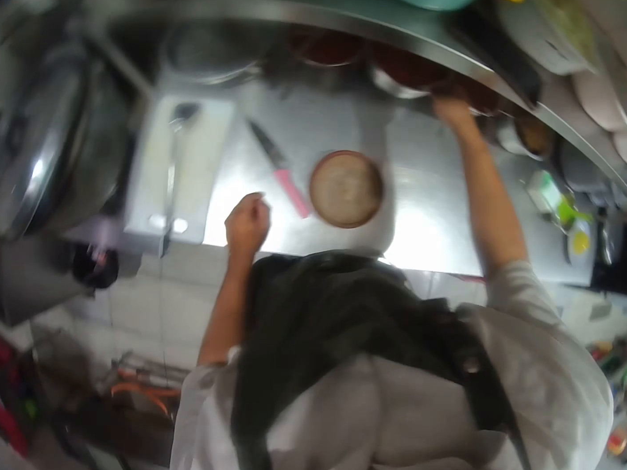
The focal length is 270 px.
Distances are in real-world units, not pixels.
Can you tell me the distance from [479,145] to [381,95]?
12.68 inches

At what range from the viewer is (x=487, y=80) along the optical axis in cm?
26.6

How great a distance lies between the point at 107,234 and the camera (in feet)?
3.300

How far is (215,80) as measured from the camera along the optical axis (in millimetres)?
519

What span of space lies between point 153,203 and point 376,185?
0.517m

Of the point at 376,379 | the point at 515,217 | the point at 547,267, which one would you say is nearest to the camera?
the point at 376,379

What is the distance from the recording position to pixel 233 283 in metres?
0.497

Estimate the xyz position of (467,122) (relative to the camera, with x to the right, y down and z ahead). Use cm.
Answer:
(26.4, -20.1, 39.1)

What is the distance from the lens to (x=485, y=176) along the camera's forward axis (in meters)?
0.365

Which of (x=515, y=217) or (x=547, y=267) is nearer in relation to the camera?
(x=515, y=217)

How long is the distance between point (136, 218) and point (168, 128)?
23.5 centimetres

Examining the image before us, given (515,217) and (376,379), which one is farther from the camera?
(515,217)

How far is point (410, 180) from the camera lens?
1.625 meters

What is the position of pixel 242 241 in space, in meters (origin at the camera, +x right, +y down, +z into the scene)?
(-0.137, 0.012, 0.512)

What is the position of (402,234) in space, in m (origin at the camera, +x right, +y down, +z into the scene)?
(0.629, -0.006, 1.870)

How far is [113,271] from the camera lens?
114.0 centimetres

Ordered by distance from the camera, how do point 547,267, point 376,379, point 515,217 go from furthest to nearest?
point 547,267 > point 515,217 > point 376,379

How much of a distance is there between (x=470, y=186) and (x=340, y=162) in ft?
0.916

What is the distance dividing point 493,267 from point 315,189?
0.385 meters

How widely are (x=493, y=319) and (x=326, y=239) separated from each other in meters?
0.432

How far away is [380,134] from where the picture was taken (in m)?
0.624

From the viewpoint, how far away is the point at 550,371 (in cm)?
13.3
